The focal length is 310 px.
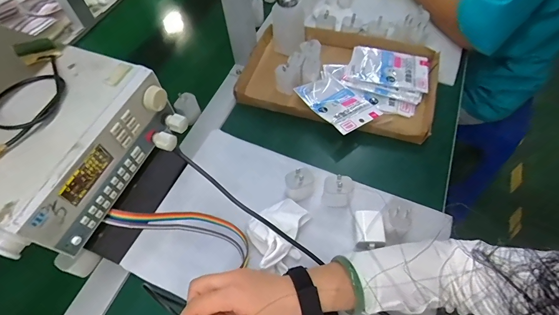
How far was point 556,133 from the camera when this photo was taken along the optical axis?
960 mm

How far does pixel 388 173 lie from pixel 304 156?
161 millimetres

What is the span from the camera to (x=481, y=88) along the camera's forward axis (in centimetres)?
77.5

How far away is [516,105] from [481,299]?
2.174 ft

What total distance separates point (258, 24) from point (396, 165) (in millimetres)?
461

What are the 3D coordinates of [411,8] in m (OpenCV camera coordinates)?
(0.315, -0.357, 0.747)

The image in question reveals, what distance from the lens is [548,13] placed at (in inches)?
23.91

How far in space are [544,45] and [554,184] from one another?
673mm

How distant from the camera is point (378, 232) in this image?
43.6 cm

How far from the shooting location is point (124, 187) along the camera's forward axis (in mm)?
385

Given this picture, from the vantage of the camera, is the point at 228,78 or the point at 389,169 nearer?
the point at 389,169

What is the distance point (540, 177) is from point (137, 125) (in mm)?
1317

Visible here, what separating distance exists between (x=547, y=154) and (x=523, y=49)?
557 millimetres

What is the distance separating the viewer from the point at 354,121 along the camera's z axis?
0.532 m

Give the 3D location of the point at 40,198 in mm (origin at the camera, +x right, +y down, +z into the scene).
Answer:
(-224, 38, 293)

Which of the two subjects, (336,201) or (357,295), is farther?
(336,201)

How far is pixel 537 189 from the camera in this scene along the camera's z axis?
113.7 centimetres

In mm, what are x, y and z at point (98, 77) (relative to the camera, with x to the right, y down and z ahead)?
(-212, -93, 366)

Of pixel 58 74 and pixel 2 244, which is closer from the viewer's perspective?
pixel 2 244

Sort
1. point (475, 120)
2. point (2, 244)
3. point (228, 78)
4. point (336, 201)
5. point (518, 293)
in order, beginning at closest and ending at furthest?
point (2, 244), point (518, 293), point (336, 201), point (228, 78), point (475, 120)

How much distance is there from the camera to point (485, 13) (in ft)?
2.140

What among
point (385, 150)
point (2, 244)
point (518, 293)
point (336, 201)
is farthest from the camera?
point (385, 150)

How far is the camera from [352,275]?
362 mm
